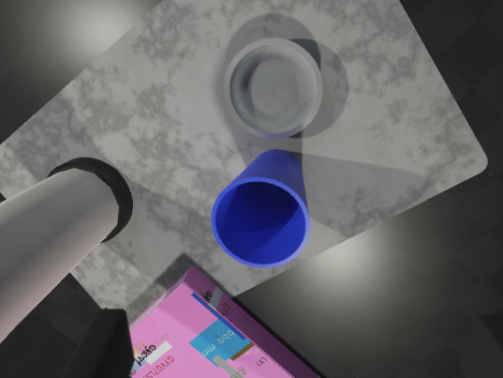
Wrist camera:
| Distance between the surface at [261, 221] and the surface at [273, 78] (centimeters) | 12 |
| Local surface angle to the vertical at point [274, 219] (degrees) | 6 |
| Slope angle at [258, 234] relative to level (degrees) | 84 |
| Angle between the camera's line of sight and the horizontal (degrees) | 67 |
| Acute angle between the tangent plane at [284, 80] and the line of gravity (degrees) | 90 |
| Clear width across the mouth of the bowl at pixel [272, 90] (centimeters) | 7 |
